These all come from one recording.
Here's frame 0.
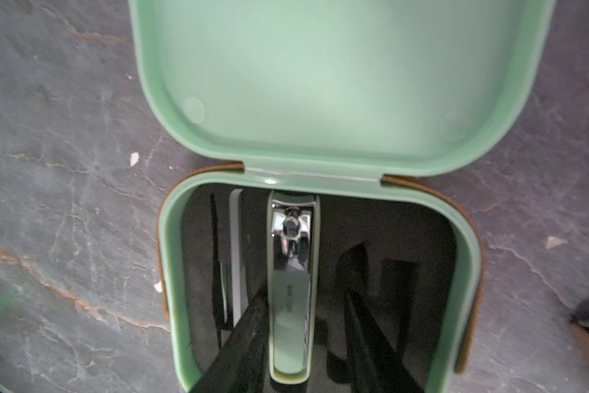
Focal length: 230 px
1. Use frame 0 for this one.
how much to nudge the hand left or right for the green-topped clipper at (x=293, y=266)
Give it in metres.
0.006 m to the left
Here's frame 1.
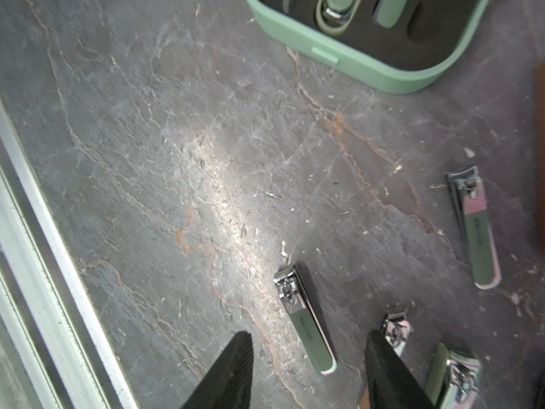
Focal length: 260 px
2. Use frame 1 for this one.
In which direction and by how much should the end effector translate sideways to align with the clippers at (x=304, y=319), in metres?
0.003 m to the left
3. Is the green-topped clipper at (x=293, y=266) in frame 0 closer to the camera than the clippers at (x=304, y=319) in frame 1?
yes
